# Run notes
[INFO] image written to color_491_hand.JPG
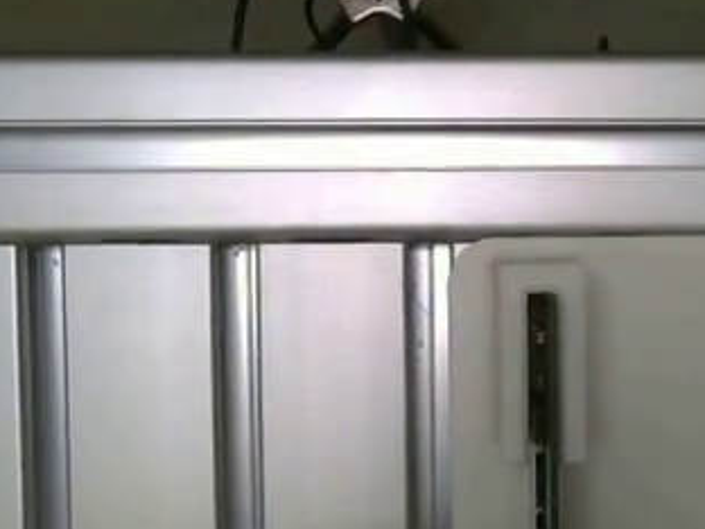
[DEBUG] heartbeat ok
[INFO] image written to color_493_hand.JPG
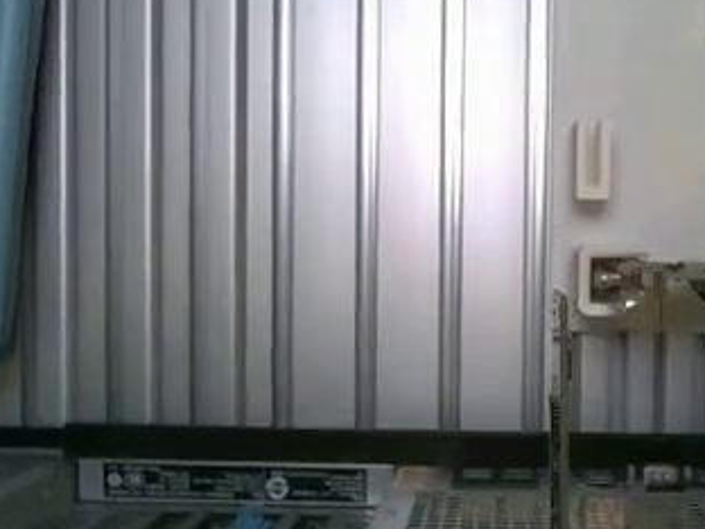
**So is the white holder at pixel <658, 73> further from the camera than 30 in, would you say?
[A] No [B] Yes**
A

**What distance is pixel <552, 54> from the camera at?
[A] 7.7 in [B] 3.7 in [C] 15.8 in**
C

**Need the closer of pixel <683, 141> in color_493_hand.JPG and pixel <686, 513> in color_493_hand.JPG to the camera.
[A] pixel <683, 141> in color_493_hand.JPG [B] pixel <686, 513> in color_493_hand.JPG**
B

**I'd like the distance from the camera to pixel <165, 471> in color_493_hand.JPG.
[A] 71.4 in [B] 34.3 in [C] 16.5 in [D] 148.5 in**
C

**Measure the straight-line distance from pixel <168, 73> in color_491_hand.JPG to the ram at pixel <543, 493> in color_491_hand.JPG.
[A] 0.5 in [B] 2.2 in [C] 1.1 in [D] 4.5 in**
D

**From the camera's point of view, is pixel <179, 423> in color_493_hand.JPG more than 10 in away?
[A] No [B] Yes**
B

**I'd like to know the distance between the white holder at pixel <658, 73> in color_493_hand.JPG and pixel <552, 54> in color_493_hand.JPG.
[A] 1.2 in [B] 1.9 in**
B

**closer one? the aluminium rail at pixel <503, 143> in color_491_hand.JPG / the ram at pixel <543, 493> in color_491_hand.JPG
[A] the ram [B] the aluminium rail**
A

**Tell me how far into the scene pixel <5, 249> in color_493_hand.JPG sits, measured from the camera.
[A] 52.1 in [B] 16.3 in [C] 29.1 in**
B

